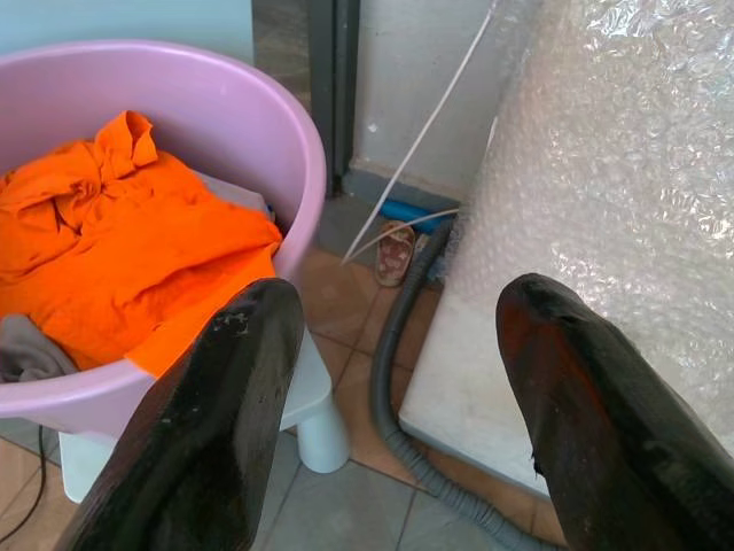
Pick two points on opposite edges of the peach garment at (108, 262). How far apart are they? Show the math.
Physical span ≈ 17.7 cm
Endpoints: (48, 336), (186, 166)
Span in the image = √((186 - 48)² + (336 - 166)²) = 219 px
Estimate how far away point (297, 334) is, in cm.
10.4
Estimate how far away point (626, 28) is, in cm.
20.2
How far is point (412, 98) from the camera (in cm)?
90.6
